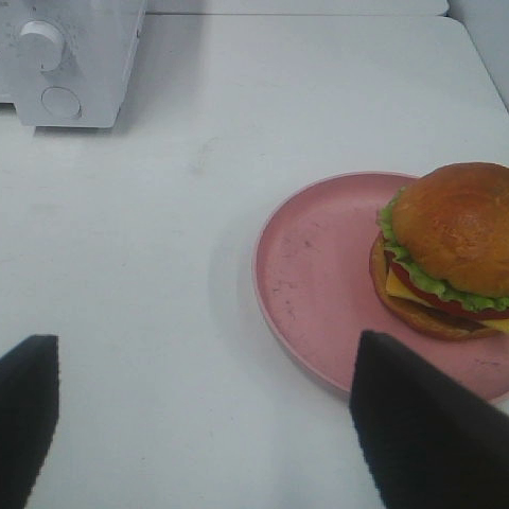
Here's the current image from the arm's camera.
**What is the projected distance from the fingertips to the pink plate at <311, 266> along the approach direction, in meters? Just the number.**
0.281

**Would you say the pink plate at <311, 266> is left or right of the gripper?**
right

